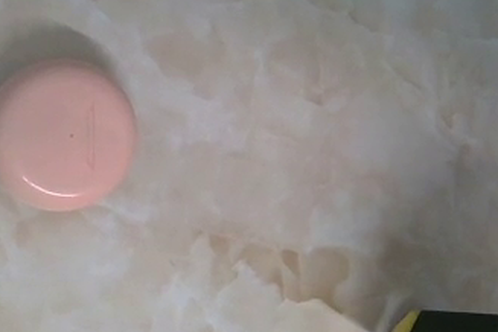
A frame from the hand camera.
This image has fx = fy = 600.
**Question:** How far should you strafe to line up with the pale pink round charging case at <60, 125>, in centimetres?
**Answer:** left: 4.8

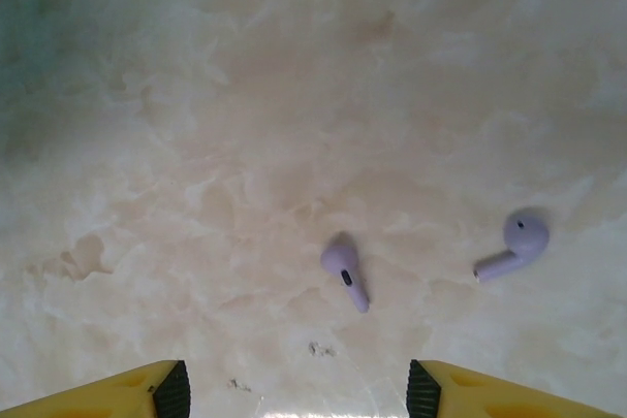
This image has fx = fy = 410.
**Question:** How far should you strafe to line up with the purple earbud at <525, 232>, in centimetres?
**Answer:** right: 8.7

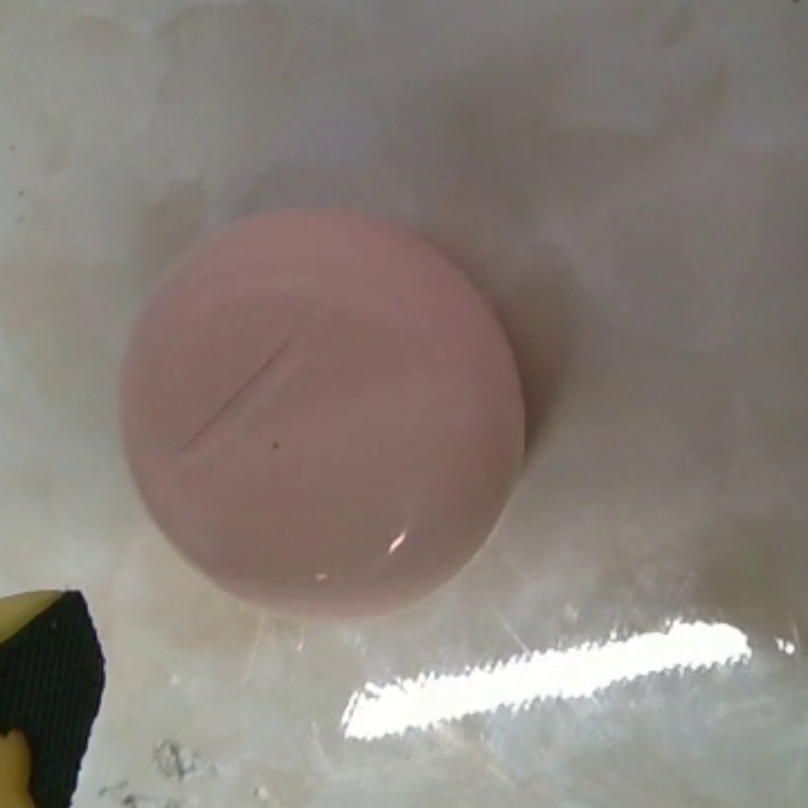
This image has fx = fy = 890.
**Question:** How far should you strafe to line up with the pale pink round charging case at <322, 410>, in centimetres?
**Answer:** left: 2.5

